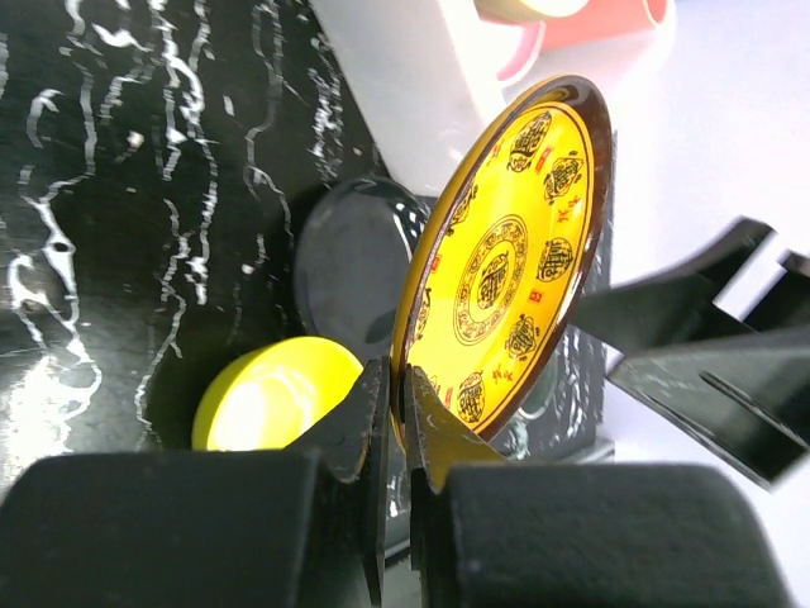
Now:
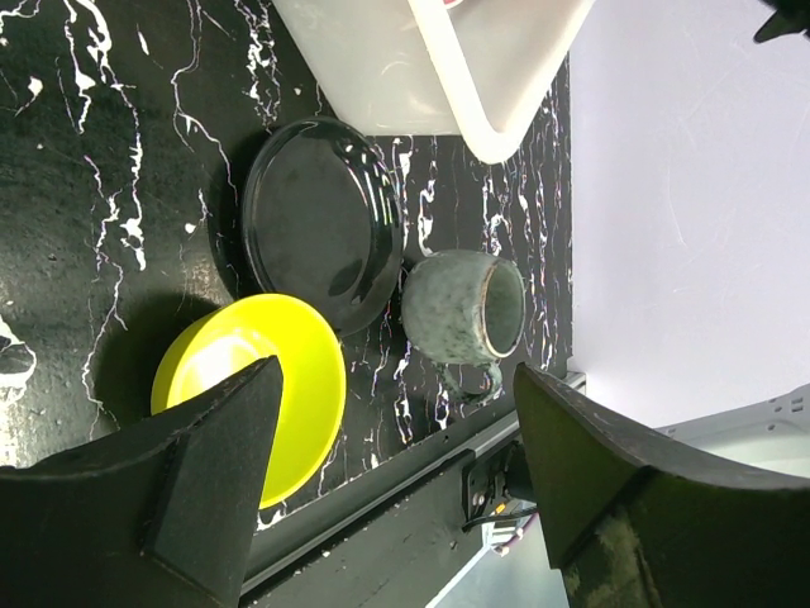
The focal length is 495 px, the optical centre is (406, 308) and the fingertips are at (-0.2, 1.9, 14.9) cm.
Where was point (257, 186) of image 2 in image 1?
[312, 235]
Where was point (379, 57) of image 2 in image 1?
[433, 125]
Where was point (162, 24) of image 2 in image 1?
[247, 90]
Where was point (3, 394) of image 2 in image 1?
[67, 406]
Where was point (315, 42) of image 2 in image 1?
[377, 109]
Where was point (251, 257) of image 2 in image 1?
[299, 300]
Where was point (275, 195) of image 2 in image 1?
[327, 244]
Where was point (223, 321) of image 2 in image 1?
[267, 358]
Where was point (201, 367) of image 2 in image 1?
[244, 401]
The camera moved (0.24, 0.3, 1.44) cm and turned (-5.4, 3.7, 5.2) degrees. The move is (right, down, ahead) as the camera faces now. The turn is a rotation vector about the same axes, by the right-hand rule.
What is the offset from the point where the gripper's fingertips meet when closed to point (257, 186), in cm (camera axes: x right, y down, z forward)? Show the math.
Same point in image 1: (312, 235)
Lens distortion: small
Corrected for the turn = (312, 235) rotated by (5.4, -3.7, -5.2) degrees = (268, 196)
Parallax in x = 268 - 257 = 11 px
Pixels from centre = 268 - 406 = -138 px
Depth = (focal length * move right - pixels from centre * move ahead) / parallax = (495 * 0.24 - (-138) * 1.44) / 11 = (118.8 - (-198.72)) / 11 = 317.52 / 11 = 28.9 cm
Right of the camera = (x - centre x) * depth / focal length = (257 - 406) * 28.9 / 495 = -8.7 cm
Down from the camera = (y - centre y) * depth / focal length = (186 - 308) * 28.9 / 495 = -7.1 cm
From the fingertips = (right, down, depth) - fingertips = (-8.7, -7.1, 28.9) - (-0.2, 1.9, 14.9) = (-8.5, -9.0, 14.0) cm
If I closed now, would that point be between the fingertips? no
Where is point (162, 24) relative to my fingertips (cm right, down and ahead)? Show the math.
Same point in image 1: (247, 90)
Lens distortion: small
Corrected for the turn = (247, 90) rotated by (5.4, -3.7, -5.2) degrees = (179, 44)
Parallax in y = 44 - 24 = 20 px
Pixels from centre = 44 - 308 = -264 px
Depth = (focal length * move down - pixels from centre * move ahead) / parallax = (495 * 0.3 - (-264) * 1.44) / 20 = (148.5 - (-380.16)) / 20 = 528.66 / 20 = 26.4 cm
Right of the camera: about -13.2 cm
Down from the camera: about -15.4 cm
From the fingertips = (right, down, depth) - fingertips = (-13.2, -15.4, 26.4) - (-0.2, 1.9, 14.9) = (-13.0, -17.3, 11.5) cm
If I closed now, would that point be between the fingertips? no
